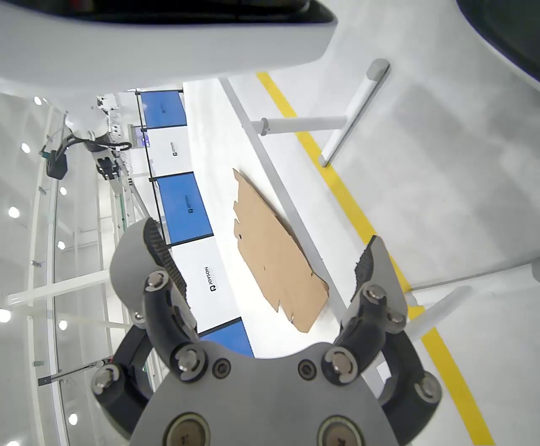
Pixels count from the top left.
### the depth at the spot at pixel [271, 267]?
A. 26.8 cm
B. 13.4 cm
A.

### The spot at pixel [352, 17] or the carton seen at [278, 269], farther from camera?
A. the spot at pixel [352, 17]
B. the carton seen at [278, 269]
A.

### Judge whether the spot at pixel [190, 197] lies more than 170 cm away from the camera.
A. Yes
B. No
A.

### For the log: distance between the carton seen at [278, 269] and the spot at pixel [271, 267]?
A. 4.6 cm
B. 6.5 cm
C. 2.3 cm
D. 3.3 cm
C.

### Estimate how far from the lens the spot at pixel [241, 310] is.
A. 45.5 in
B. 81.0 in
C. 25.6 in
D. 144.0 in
C.

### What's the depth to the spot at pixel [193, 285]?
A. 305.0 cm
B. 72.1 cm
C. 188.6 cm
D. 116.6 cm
A.

